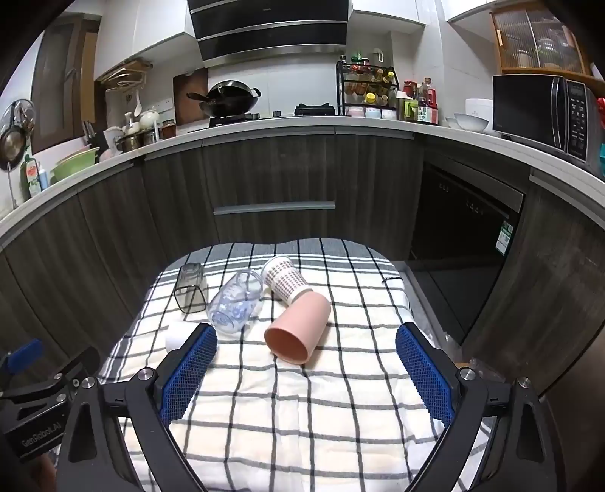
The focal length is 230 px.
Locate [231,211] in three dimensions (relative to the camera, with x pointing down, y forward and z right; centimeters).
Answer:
(-23.2, 107.0, -35.8)

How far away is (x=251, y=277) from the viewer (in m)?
0.43

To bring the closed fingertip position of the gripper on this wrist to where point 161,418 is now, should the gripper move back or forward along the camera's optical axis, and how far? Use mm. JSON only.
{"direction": "back", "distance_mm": 82}

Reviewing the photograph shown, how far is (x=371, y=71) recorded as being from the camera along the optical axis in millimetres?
966

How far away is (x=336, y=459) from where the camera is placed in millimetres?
200

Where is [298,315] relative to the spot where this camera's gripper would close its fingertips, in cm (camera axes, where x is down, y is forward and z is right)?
(4.3, 19.6, -1.2)

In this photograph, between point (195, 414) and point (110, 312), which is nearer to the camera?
point (195, 414)

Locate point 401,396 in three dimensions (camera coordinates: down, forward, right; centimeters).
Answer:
(19.0, 26.5, 13.2)

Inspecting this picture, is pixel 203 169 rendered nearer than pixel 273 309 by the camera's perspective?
No

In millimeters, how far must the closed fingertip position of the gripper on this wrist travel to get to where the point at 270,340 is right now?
225

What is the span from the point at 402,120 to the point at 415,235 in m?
0.61

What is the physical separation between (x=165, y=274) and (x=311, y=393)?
0.48 meters

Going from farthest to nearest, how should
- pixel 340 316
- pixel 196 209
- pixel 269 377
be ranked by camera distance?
pixel 196 209, pixel 340 316, pixel 269 377

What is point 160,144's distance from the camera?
0.84 m

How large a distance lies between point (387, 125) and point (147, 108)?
1620 millimetres

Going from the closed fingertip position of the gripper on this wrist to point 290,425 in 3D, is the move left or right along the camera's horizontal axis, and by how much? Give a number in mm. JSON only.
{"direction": "left", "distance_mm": 21}

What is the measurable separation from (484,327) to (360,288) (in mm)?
449

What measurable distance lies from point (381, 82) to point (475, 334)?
1.32 m

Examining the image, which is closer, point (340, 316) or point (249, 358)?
point (249, 358)

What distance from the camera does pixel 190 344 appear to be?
0.272 ft

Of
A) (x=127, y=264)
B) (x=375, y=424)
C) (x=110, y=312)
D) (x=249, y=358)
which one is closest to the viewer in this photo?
(x=375, y=424)

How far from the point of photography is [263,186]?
100.7 centimetres

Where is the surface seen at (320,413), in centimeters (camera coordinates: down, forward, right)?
(20.1, 25.8, 1.9)

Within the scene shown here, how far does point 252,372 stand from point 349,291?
247mm

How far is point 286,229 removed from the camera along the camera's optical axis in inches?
44.23

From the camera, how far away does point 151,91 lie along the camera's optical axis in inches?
41.79

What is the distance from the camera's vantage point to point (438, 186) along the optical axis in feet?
2.58
